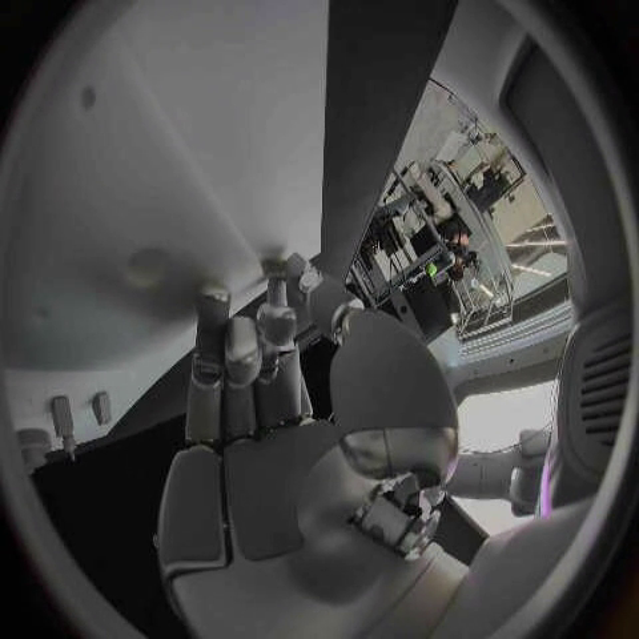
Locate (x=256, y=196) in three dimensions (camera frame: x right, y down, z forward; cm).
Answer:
(-2.6, -4.3, 6.9)

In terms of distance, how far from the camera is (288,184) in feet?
0.248

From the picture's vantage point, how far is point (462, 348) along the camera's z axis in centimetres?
278.9

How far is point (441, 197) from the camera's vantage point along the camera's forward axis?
57.57 inches

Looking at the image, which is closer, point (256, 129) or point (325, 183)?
point (256, 129)

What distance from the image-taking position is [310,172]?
0.079 m

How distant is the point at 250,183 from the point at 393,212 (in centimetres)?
117.1

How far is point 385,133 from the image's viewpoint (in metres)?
0.081

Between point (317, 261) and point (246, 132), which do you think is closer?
point (246, 132)

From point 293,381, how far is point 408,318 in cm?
102.7

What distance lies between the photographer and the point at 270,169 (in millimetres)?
63

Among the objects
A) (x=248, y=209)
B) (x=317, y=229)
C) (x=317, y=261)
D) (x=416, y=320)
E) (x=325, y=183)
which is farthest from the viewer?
(x=416, y=320)

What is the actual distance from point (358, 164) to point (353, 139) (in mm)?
21

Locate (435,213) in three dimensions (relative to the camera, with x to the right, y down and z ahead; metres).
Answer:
(1.350, -0.942, 1.617)

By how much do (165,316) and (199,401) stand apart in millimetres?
46

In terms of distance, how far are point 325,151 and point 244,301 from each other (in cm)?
11.3

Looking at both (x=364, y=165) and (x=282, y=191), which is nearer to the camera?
(x=282, y=191)

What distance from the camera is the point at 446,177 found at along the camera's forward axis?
5.314 ft

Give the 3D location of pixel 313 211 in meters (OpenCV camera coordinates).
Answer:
(-0.001, -0.056, 0.109)

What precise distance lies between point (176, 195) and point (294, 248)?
9.3 centimetres

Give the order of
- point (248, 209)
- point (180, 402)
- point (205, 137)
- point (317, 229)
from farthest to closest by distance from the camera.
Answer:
point (180, 402) → point (317, 229) → point (248, 209) → point (205, 137)

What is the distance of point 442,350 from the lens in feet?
9.611

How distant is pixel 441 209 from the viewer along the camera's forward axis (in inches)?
59.43
